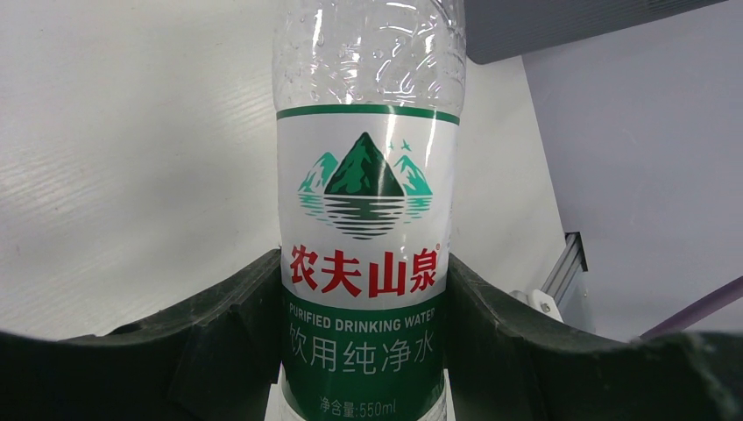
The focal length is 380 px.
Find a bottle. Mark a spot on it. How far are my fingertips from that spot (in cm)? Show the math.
Where the fingertips would meet: at (364, 257), depth ≈ 14.9 cm
Bottle: at (370, 53), depth ≈ 10.0 cm
Forward = object depth - fingertip depth = 10.0 - 14.9 = -4.9 cm
Right of the fingertips ≈ 0.3 cm
Down from the fingertips ≈ -5.9 cm
Total distance = sqrt(forward^2 + right^2 + down^2) = sqrt((-4.9)^2 + 0.3^2 + (-5.9)^2) = 7.7 cm
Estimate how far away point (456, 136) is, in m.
0.114
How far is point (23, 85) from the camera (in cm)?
20.2
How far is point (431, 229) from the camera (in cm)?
10.8
